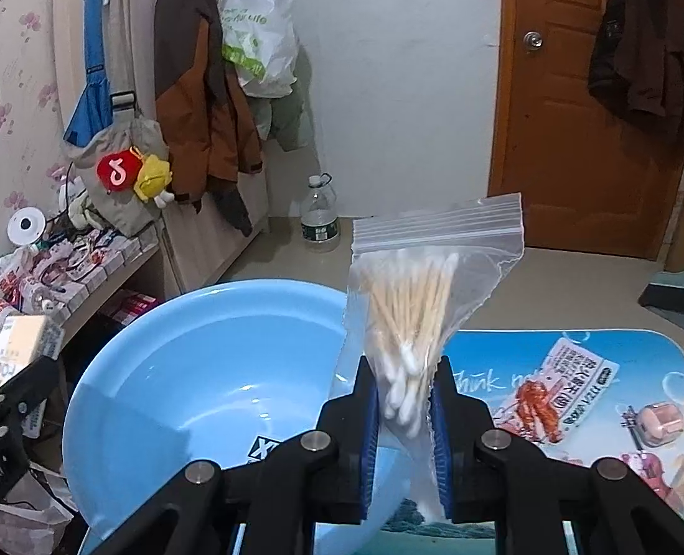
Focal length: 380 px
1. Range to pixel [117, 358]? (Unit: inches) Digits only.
11.1
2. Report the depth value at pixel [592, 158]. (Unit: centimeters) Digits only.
128.1
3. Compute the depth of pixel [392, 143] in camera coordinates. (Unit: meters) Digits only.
1.524
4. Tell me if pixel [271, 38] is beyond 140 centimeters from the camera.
Nope.
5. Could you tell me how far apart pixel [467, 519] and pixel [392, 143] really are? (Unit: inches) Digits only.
62.8
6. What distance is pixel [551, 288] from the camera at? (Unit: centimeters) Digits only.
134.5
